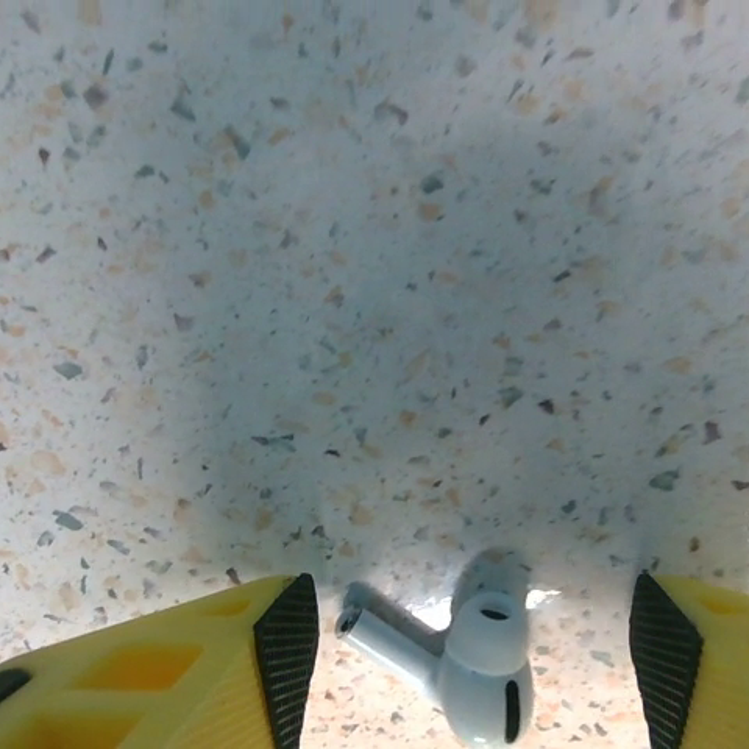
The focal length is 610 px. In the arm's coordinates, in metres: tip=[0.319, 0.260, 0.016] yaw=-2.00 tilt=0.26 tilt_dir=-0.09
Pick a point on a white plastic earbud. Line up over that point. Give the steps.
White plastic earbud: at (478, 682)
Spot straight below the gripper: (474, 600)
Gap right in the image ~ 0.001 m
Gap up in the image ~ -0.010 m
Image right, in the arm's axes = (cos(yaw), sin(yaw)) = (cos(-2.00), sin(-2.00)) = (-0.416, -0.909)
Image up, in the arm's axes = (-sin(yaw), cos(yaw)) = (0.909, -0.416)
Move = gap right * image right + gap up * image up = 0.001 * (-0.416, -0.909) + (-0.010) * (0.909, -0.416) = (-0.010, 0.003) m
Target = tip + move = (0.319, 0.260) + (-0.010, 0.003) = (0.309, 0.263) m
Length of the move = sqrt((-0.010)**2 + 0.003**2) = 0.010 m
Lined up before the move (within 0.02 m)? 0.010 < 0.02, so yes
